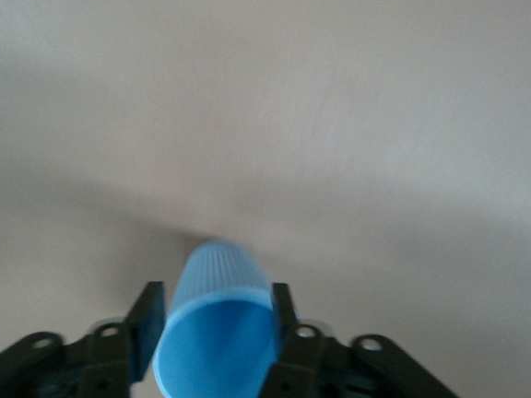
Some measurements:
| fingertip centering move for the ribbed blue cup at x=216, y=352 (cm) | left: 0.4, down: 5.2 |
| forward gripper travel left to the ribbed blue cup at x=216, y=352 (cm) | 5.7 |
